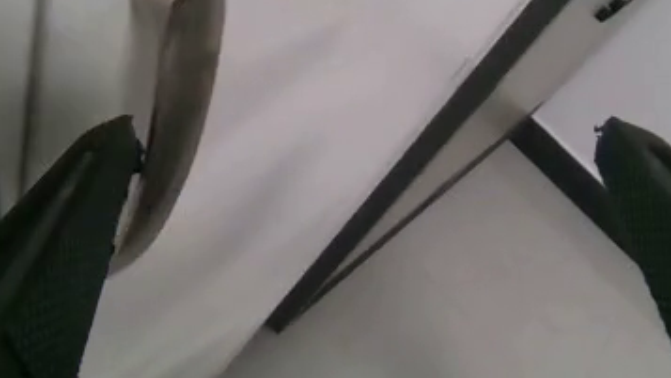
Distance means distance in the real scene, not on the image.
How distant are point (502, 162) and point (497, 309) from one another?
35.3 centimetres

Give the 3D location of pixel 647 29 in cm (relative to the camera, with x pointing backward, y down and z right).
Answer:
(-112.6, -29.6, 57.6)

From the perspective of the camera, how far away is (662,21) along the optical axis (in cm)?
110.6

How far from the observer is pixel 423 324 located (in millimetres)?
1005

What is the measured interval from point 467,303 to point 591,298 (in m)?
0.311

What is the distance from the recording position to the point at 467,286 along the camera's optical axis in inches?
42.88

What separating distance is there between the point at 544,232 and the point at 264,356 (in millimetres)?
670

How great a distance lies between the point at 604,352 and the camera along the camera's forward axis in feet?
3.791

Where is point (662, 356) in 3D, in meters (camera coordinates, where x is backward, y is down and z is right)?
(-1.220, 0.327, 0.639)

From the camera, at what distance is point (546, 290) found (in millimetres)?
1173

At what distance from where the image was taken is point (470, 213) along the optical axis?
1187 mm

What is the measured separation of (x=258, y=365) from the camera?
858mm

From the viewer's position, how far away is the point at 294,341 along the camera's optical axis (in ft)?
2.934

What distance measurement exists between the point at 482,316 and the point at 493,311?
0.029 metres

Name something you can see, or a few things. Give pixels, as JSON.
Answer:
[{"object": "metal handle", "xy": [173, 78]}]
